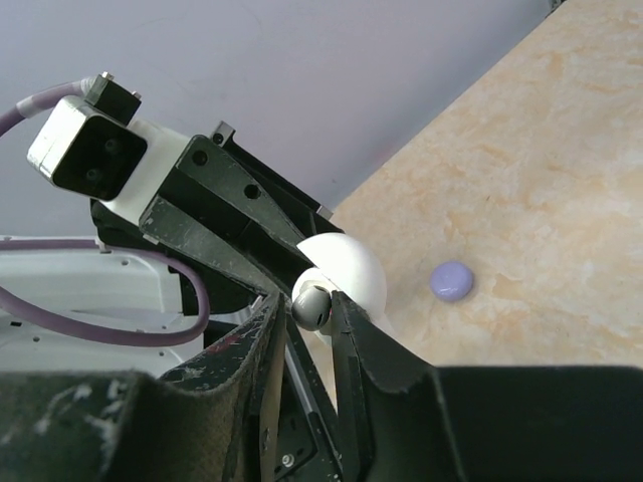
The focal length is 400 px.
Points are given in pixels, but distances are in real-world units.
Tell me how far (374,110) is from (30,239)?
1.837 ft

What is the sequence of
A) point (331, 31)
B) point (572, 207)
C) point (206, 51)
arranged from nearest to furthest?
point (572, 207), point (206, 51), point (331, 31)

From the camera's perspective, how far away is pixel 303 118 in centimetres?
66.2

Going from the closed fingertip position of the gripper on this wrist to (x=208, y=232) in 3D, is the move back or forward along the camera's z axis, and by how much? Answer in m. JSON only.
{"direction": "forward", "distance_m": 0.053}

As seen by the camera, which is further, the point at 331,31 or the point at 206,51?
the point at 331,31

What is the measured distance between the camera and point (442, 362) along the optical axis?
0.426 metres

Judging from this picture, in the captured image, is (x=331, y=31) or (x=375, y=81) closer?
(x=331, y=31)

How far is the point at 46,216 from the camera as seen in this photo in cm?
58.5

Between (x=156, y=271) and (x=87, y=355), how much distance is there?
134 mm

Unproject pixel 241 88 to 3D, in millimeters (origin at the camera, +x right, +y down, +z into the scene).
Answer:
(-123, -239, 603)

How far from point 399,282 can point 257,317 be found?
16.75 inches

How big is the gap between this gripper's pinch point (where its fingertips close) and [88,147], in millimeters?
134

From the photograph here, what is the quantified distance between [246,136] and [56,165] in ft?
1.580

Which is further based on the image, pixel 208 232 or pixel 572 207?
pixel 572 207

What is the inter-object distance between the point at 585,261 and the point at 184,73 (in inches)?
22.08

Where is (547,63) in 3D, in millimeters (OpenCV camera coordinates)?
(340, -272, 587)

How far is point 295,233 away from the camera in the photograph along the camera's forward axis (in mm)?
188

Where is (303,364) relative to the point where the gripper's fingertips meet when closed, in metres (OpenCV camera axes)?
(-0.020, 0.144, 0.392)

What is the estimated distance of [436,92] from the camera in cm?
72.6

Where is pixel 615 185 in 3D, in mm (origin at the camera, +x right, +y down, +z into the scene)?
(318, -64, 421)

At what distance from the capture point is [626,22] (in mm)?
542

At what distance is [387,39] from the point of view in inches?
25.32

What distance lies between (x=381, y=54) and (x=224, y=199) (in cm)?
55.8

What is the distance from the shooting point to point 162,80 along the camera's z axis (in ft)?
1.829

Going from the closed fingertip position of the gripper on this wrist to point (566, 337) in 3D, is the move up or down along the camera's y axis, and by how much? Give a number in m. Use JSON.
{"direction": "down", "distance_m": 0.068}

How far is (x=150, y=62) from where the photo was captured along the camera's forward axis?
21.28 inches

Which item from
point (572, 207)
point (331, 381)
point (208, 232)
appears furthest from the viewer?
point (331, 381)
